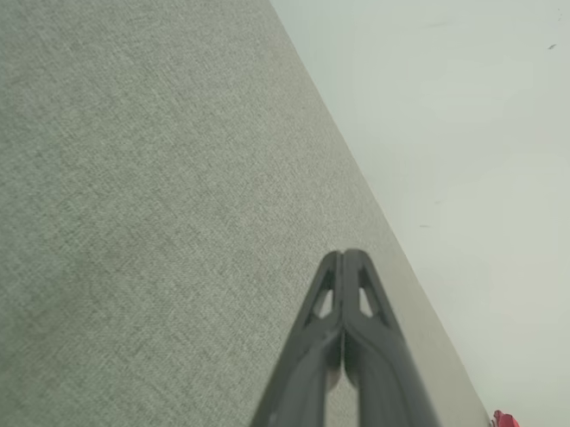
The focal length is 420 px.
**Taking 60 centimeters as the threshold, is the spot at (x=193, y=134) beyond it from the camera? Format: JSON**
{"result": false}

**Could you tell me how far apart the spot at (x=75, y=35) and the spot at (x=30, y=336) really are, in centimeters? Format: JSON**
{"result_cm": 14.2}

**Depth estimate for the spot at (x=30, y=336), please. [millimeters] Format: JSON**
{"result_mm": 147}

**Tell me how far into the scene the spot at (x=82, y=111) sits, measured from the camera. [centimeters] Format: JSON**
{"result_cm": 19.9}

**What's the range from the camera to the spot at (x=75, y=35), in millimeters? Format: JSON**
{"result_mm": 214}

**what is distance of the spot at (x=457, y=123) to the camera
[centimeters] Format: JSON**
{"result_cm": 58.2}

